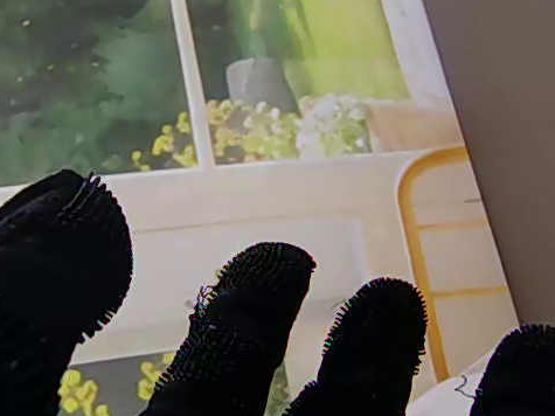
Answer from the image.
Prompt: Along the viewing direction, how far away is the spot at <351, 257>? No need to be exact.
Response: approximately 19 inches

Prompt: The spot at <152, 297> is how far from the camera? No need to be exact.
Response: approximately 17 inches

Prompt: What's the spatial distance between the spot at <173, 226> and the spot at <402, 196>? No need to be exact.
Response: approximately 7 inches

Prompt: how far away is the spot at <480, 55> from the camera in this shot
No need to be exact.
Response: approximately 18 inches

